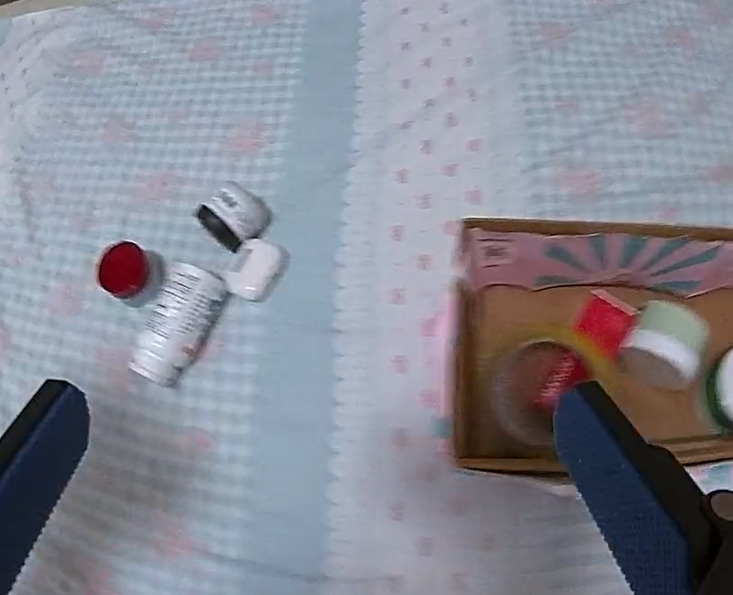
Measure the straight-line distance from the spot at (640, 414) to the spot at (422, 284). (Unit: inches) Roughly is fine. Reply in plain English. The distance of the spot at (640, 414) from the spot at (422, 284) is about 9 inches.
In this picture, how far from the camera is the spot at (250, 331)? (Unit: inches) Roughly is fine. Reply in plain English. The camera is separated from the spot at (250, 331) by 19 inches.
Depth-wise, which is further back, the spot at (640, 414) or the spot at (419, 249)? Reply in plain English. Of the pair the spot at (640, 414) and the spot at (419, 249), the one farther out is the spot at (419, 249).
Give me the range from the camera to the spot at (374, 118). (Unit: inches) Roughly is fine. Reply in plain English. In this image, the depth of the spot at (374, 118) is roughly 21 inches.
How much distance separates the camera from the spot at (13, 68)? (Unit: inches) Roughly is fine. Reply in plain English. The distance between the camera and the spot at (13, 68) comes out to 25 inches.
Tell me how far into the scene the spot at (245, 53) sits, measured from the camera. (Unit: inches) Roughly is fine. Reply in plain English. The image puts the spot at (245, 53) at a depth of 23 inches.
